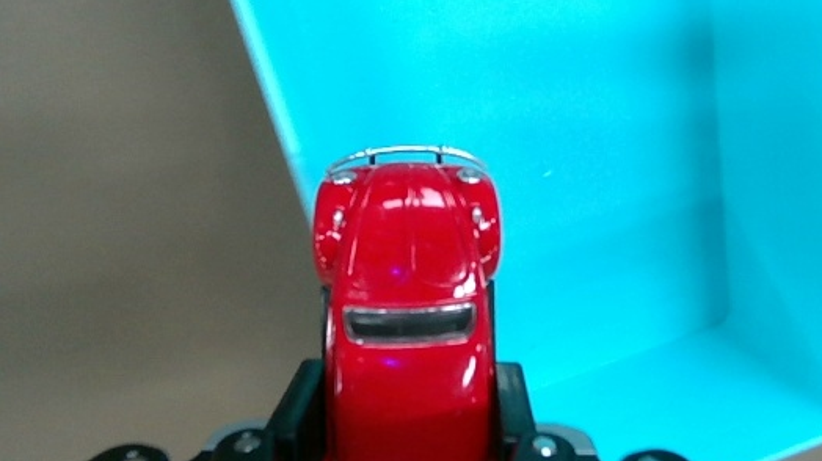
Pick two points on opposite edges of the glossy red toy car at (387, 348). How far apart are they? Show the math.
Physical span: about 3.7 cm
Opposite edges: (323, 348), (493, 348)
Span in pixels = 493 - 323 = 170 px
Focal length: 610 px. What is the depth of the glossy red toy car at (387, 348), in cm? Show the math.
Distance = focal length * physical span / span in pixels = 610 * 3.7 / 170 = 13.3 cm
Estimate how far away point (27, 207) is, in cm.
29.1
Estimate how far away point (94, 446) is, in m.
0.341
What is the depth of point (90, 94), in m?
0.281
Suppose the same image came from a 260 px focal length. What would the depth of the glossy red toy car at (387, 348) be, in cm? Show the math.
Distance = focal length * physical span / span in pixels = 260 * 3.7 / 170 = 5.7 cm
